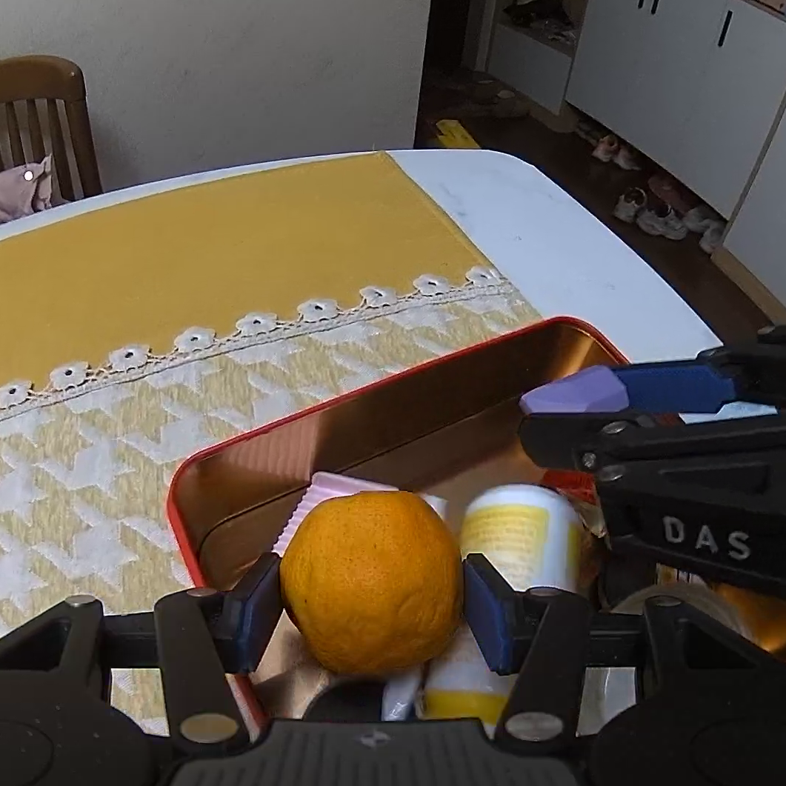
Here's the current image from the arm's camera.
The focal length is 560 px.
Input: Hey, how wide's the orange @ [371, 565]?
Output: about 4.6 centimetres
